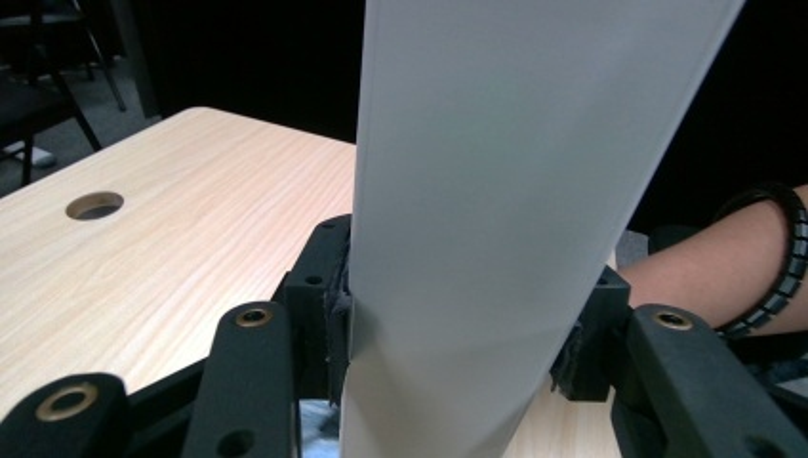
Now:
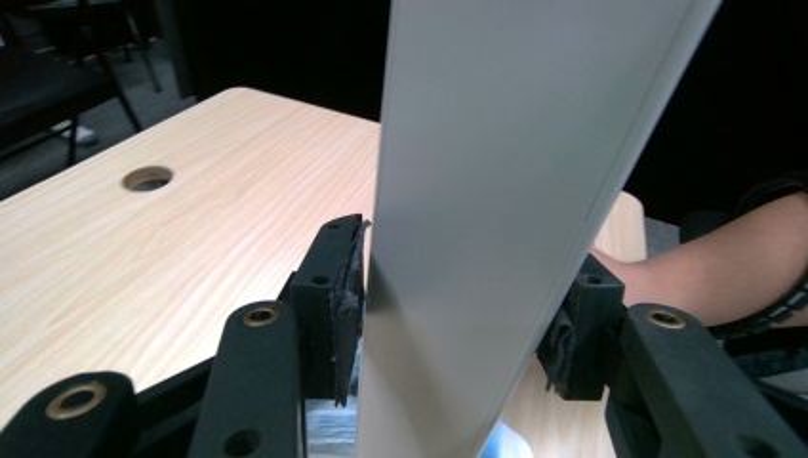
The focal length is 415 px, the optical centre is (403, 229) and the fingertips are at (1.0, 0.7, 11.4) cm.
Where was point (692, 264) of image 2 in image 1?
[668, 270]
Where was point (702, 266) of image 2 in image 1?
[678, 272]
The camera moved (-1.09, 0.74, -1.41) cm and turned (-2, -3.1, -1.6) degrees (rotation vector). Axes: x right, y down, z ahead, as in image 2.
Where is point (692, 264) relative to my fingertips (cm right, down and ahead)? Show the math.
Same point in image 1: (668, 270)
Lens distortion: small
Corrected for the turn = (668, 270) rotated by (2, 3.1, 1.6) degrees = (699, 265)
Shift in x = 699 - 692 = 7 px, too small to triangulate
Depth by eye: about 28.4 cm
Right of the camera: about 20.0 cm
Down from the camera: about 2.4 cm
From the fingertips = (right, down, depth) - fingertips = (20.0, 2.4, 28.4) - (1.0, 0.7, 11.4) = (19.0, 1.7, 17.0) cm
Between the fingers? no
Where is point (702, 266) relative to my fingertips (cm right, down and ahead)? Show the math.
Same point in image 1: (678, 272)
Lens distortion: small
Corrected for the turn = (678, 272) rotated by (2, 3.1, 1.6) degrees = (709, 267)
Shift in x = 709 - 702 = 7 px, too small to triangulate
Depth by eye: about 28.2 cm
Right of the camera: about 20.5 cm
Down from the camera: about 2.5 cm
From the fingertips = (right, down, depth) - fingertips = (20.5, 2.5, 28.2) - (1.0, 0.7, 11.4) = (19.5, 1.8, 16.8) cm
Between the fingers? no
